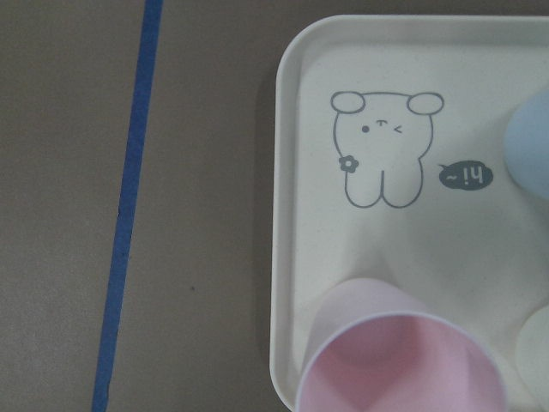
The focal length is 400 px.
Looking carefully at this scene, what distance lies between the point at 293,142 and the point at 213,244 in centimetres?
7.4

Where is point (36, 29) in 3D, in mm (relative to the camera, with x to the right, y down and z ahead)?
(-135, -101, 224)

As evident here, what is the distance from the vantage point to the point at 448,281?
0.222 metres

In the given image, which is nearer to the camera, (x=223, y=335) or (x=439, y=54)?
(x=439, y=54)

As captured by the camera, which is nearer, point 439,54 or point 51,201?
point 439,54

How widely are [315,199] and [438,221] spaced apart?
0.069m

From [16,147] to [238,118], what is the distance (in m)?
0.131

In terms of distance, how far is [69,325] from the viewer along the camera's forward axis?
0.788 feet

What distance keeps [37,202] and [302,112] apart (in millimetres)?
163

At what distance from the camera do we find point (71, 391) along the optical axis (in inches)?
9.60

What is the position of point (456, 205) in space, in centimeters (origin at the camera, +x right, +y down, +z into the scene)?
(9.9, -0.2, 21.8)

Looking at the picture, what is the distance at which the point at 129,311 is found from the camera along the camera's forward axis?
0.778 feet

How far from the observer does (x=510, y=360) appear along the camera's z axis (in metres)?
0.224

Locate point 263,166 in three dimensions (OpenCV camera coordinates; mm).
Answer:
(-6, -24, 224)

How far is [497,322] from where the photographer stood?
222mm

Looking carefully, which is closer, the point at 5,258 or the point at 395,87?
the point at 395,87

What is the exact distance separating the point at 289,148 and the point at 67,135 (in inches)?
5.05

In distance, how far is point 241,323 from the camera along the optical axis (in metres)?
0.233

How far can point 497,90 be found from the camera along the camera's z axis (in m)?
0.211

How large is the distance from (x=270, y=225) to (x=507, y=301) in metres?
0.138

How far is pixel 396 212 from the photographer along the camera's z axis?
0.723ft
